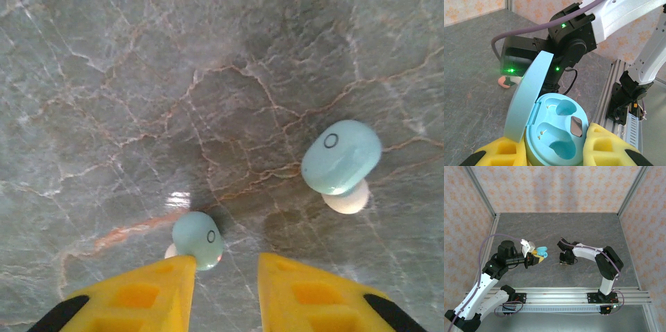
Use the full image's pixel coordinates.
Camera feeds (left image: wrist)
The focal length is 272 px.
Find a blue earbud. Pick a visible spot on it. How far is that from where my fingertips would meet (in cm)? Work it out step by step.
Where the fingertips would meet: pixel (225, 265), depth ≈ 9.3 cm
Blue earbud: pixel (198, 238), depth ≈ 9.3 cm
Forward = object depth − fingertip depth = 9.3 − 9.3 = 0.0 cm
Right of the fingertips ≈ -1.0 cm
Down from the fingertips ≈ -0.9 cm
Straight-line distance = √(forward² + right² + down²) = √(0.0² + (-1.0)² + (-0.9)²) = 1.3 cm
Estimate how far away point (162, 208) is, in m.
0.102
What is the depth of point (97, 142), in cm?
9.7
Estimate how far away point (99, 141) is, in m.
0.096
